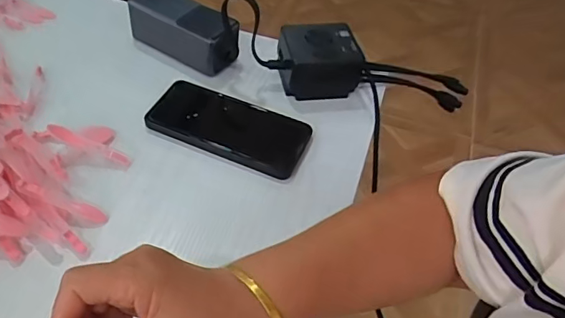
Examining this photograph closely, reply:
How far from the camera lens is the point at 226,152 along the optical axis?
0.449m

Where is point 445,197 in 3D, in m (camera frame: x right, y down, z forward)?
(0.115, 0.028, 0.351)

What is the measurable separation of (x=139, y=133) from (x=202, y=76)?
0.108m

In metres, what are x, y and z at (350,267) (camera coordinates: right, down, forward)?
(0.045, 0.074, 0.323)

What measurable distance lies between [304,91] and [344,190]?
0.131 metres

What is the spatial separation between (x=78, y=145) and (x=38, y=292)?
0.472ft

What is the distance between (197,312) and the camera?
0.843 feet

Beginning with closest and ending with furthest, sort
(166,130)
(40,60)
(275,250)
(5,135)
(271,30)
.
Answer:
(275,250) < (5,135) < (166,130) < (40,60) < (271,30)

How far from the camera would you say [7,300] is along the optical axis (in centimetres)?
33.1

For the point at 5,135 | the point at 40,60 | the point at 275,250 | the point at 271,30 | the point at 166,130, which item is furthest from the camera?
the point at 271,30

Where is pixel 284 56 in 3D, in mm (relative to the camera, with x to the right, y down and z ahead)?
(1, -113, 529)

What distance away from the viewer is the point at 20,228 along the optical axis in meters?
0.351

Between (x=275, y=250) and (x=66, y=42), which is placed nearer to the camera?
(x=275, y=250)

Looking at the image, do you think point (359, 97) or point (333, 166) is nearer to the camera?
point (333, 166)

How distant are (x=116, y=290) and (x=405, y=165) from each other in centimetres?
149.5

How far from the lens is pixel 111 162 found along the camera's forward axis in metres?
0.428

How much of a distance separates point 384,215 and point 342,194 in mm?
94

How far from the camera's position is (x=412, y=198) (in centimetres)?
36.5

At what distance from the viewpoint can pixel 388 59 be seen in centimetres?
224.8

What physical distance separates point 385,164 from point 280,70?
3.816 feet

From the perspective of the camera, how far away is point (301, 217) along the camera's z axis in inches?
16.84

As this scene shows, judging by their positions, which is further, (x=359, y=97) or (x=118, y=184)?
(x=359, y=97)

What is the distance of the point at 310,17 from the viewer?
221.9 cm
